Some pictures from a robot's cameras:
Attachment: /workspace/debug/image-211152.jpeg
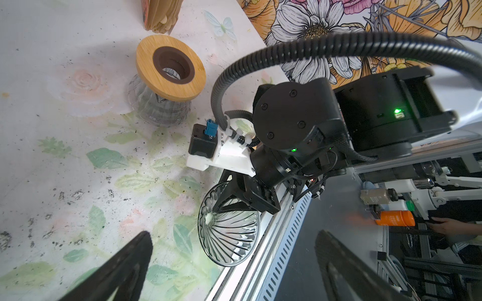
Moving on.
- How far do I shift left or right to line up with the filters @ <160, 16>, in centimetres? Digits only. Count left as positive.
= +15.2
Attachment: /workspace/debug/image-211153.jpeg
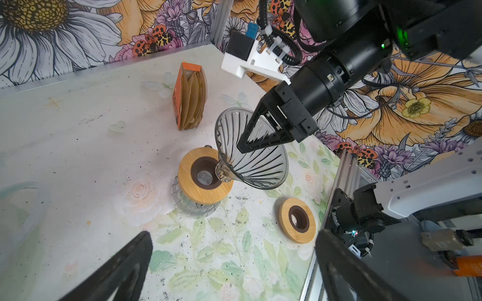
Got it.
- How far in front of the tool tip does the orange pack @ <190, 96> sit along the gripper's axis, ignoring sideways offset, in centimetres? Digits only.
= 37.6
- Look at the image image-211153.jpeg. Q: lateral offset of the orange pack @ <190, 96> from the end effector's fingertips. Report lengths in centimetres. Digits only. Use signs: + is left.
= +10.7
